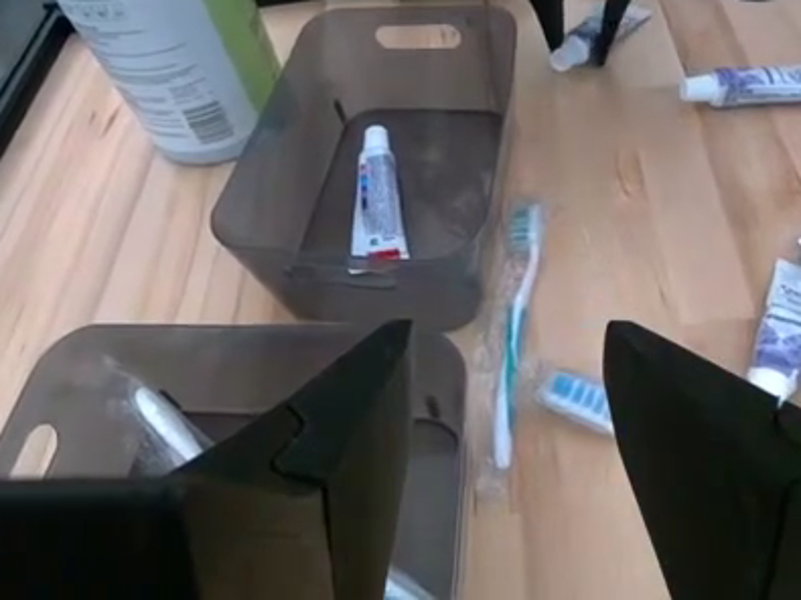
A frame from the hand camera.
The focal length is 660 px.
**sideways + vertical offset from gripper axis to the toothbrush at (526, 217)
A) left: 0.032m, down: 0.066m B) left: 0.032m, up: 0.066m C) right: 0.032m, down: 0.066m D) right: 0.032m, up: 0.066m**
C) right: 0.032m, down: 0.066m

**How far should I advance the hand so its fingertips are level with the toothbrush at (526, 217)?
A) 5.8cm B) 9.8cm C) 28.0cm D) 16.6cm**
C) 28.0cm

